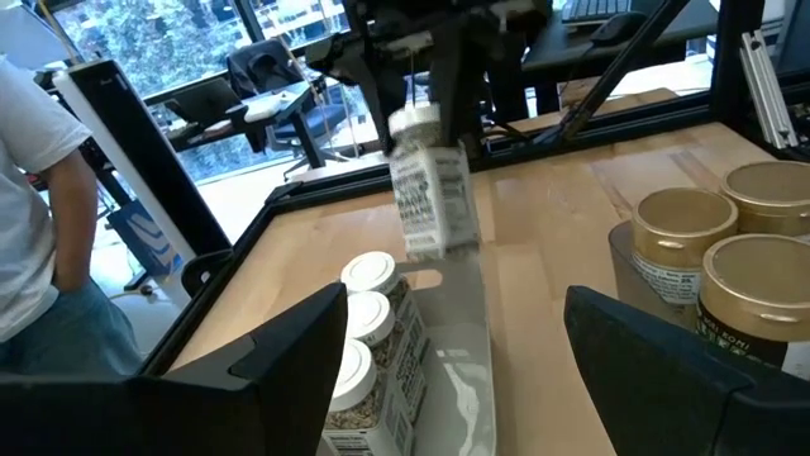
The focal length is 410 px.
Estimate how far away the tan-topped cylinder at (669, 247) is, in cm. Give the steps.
Real span ≈ 7.3 cm
Edge pixels: (649, 283), (702, 190)
Apparent span = sqrt((702 - 649)^2 + (283 - 190)^2) = 107 px
Depth = focal length * real span / apparent span = 410 * 7.3 / 107 = 28.0 cm
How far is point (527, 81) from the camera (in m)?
0.89
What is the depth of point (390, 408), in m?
0.27
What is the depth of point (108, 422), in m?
0.04
